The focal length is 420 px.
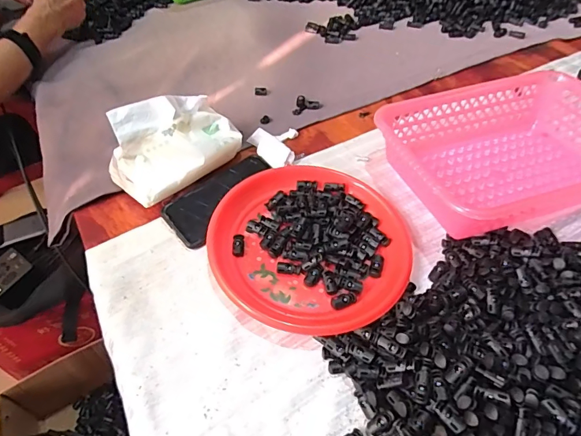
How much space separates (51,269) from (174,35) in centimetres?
49.0

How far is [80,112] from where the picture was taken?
63.9 cm

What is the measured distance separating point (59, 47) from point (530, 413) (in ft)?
2.795

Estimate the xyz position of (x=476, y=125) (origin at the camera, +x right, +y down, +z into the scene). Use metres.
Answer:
(0.264, -0.133, 0.628)

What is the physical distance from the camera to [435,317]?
425 mm

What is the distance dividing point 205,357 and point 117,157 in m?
0.264

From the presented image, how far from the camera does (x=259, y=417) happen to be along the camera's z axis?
39.3cm

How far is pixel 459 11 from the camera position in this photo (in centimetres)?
84.4

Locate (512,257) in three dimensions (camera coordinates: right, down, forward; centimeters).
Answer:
(23.9, 4.3, 48.0)

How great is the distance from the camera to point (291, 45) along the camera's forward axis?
0.795 metres

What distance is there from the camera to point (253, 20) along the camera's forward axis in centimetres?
84.3

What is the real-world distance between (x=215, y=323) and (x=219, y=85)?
43.3 centimetres

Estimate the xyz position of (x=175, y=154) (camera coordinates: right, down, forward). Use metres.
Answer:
(-0.147, -0.080, 0.520)

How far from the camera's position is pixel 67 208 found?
1.758 ft

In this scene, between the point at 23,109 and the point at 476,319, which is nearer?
the point at 476,319

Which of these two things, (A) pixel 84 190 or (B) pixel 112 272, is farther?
(A) pixel 84 190

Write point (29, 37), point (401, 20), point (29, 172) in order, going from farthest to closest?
point (401, 20), point (29, 172), point (29, 37)

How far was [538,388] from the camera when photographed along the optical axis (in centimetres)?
36.1

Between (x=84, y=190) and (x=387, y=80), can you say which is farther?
(x=387, y=80)

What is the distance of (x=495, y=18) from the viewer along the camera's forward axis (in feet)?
2.768

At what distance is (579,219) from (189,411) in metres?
0.505

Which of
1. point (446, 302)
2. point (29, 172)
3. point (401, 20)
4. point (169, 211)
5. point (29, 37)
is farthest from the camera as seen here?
point (401, 20)

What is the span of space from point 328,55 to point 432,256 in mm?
440
